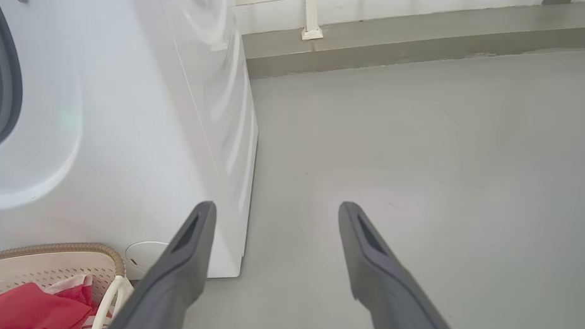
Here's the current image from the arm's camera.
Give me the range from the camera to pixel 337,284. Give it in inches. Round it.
~18 inches
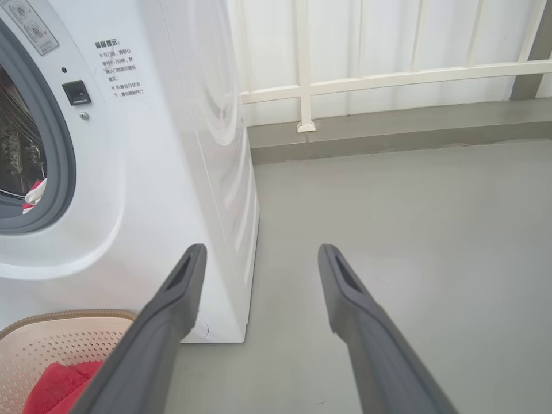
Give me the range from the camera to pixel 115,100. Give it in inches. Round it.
~9 inches
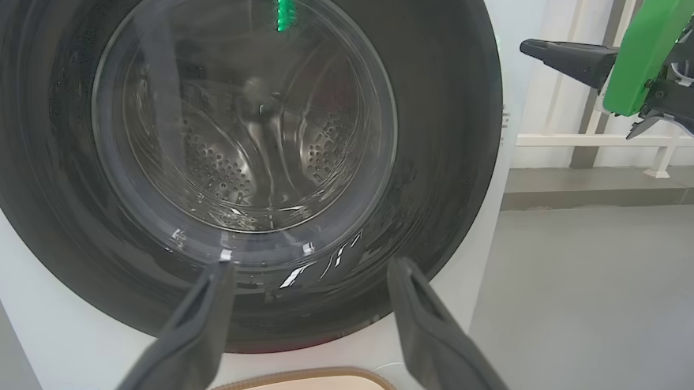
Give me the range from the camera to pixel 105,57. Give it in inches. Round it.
~13 inches
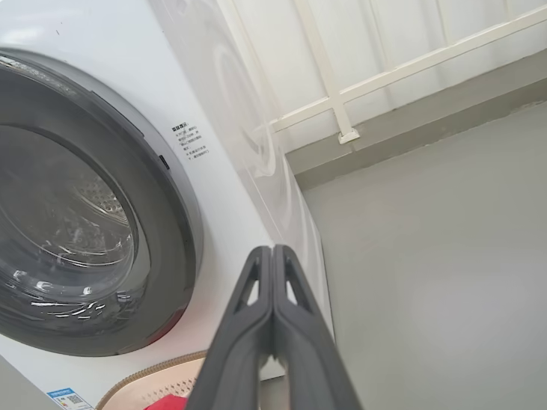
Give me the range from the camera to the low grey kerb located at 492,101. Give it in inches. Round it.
~42 inches
